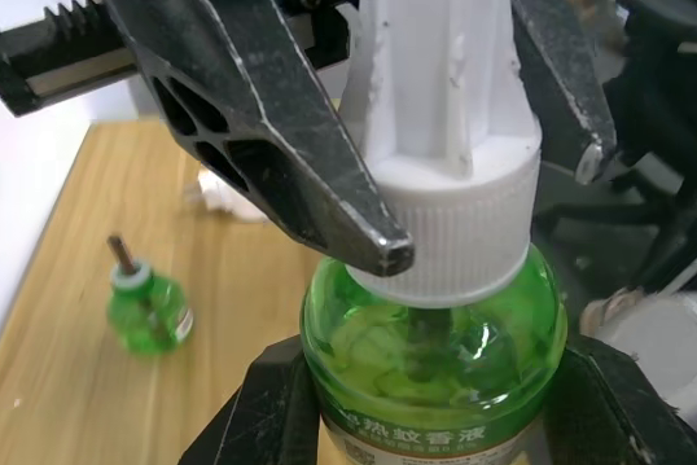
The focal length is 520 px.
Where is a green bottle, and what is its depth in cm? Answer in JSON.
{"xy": [149, 315], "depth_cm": 26.8}
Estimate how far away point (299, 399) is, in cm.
7.6
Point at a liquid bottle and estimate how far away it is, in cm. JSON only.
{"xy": [434, 358], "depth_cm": 6.9}
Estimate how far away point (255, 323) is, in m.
0.31
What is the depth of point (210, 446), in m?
0.06
